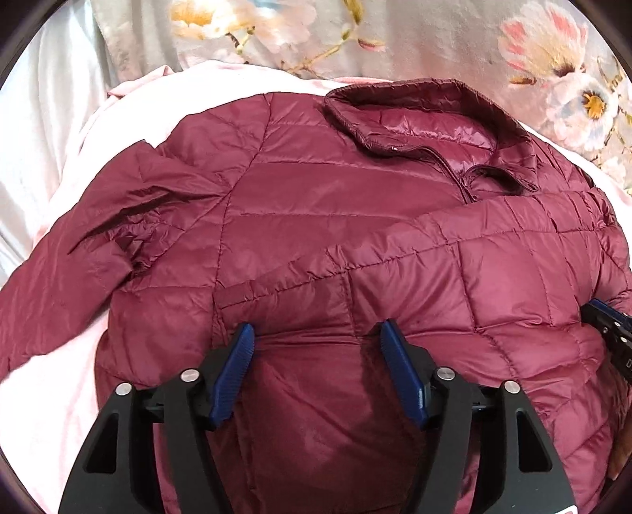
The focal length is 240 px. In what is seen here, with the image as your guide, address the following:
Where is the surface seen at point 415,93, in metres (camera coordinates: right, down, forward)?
(0.114, -0.199, 0.214)

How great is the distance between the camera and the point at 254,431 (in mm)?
90

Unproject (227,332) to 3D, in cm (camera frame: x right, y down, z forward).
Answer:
(-4.4, 3.3, 11.3)

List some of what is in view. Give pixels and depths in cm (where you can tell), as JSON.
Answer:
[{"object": "pink blanket", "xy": [59, 395]}, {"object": "maroon quilted puffer jacket", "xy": [316, 222], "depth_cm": 14.8}]

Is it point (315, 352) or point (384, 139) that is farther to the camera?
point (384, 139)

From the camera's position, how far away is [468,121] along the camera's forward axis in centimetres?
21.9

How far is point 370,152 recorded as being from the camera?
198 millimetres

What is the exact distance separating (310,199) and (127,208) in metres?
0.135

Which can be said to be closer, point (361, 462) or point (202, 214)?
point (361, 462)

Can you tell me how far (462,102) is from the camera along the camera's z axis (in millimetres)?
213

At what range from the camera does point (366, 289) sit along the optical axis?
115mm

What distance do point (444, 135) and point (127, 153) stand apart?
13.10 inches

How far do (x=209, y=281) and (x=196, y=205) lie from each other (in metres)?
0.064

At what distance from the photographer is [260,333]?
11.5cm

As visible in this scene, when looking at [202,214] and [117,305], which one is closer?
[117,305]

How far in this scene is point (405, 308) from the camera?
0.113 metres

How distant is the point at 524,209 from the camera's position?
12.1cm

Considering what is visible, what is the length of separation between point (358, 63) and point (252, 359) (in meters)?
0.435
